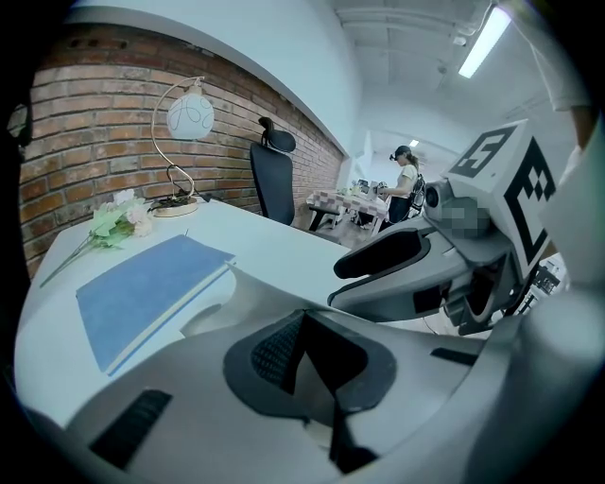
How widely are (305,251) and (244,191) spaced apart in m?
0.760

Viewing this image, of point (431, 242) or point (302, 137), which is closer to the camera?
point (431, 242)

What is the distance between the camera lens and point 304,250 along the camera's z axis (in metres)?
0.290

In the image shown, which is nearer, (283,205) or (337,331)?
(337,331)

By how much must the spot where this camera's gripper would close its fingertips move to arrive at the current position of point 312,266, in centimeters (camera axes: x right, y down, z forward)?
(0.7, -1.2, 13.4)

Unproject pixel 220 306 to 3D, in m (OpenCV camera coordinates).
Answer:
(-0.091, 0.071, 0.135)

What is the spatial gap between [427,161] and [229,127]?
5.373 m

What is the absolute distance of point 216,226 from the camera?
309 mm

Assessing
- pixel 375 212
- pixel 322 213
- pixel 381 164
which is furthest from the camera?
pixel 381 164

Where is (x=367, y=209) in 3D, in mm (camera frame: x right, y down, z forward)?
(633, -329, 1340)

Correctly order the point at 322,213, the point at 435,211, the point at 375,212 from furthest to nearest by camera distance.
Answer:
1. the point at 375,212
2. the point at 322,213
3. the point at 435,211

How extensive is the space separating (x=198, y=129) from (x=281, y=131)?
0.628m

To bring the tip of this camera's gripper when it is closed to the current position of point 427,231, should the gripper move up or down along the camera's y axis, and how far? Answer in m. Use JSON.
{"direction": "up", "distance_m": 0.063}

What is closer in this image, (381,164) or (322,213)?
(322,213)

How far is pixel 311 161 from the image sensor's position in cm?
147.4

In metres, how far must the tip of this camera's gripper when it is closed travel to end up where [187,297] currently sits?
0.139

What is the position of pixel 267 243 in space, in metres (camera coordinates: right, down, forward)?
(-0.073, 0.003, 0.285)

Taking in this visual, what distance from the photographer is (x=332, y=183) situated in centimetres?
246.0

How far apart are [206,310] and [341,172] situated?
3.030 metres

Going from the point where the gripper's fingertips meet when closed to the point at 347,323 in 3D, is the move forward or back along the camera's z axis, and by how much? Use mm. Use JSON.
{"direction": "back", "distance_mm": 28}

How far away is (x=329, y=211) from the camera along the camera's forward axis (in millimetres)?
1078

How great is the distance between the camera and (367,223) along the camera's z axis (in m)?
3.281

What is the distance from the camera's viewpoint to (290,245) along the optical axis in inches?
11.69

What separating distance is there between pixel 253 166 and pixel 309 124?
40.29 inches

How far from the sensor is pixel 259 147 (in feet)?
1.975

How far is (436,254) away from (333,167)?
8.243 feet

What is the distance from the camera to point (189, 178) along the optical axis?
12.88 inches
